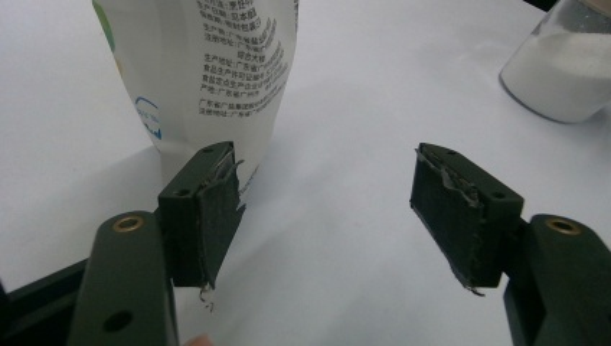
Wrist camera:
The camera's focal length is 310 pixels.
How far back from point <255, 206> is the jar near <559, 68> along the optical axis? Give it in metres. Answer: 0.086
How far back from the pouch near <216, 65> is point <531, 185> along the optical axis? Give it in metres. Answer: 0.104
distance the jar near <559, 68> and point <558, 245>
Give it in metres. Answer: 0.235
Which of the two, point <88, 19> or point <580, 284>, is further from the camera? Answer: point <88, 19>
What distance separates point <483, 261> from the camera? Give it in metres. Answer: 0.076
